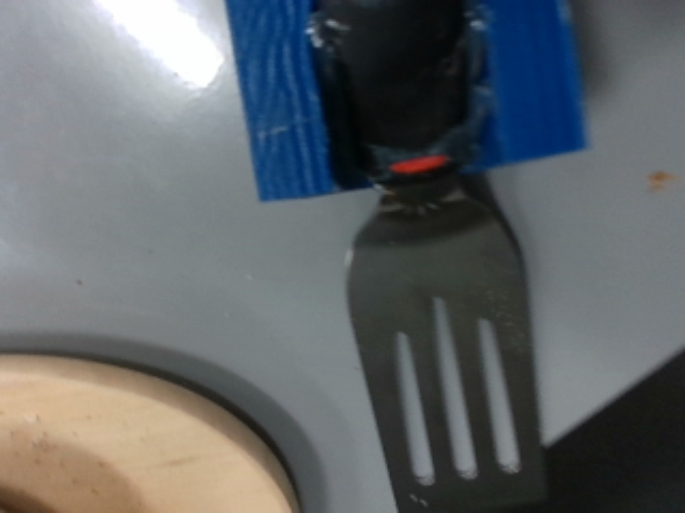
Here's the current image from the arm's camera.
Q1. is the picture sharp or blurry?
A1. blurry

Q2. The spot at (279, 107) is it farther from camera than the slotted spatula blade at (442, 353)? (yes/no)
A2. No.

Q3. Depth estimate for the surface at (75, 351), please. I need it in millimetres. Digits only.
A3. 169

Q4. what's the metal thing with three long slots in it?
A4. a slotted spatula

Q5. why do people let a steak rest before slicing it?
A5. resting helps the meat hold on to its juices when it's cut.

Q6. How far would I have to move to get from the surface at (112, 92) to the slotted spatula blade at (442, 353) in a straight line? I need it in millimetres. Digits only.
A6. 99

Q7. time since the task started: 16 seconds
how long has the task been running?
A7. 16 seconds

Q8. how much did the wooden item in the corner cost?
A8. i can't tell what it cost from a photo.

